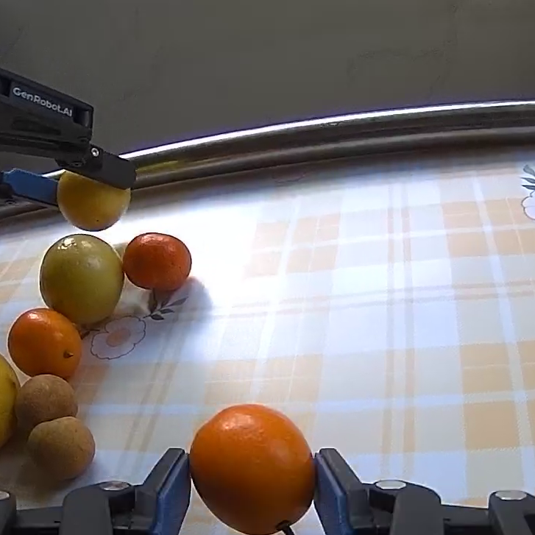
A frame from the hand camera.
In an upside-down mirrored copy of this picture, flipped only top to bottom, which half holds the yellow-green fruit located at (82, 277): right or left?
left

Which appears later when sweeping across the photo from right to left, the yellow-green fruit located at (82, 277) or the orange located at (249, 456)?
the yellow-green fruit

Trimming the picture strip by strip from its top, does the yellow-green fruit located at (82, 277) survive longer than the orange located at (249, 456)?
no

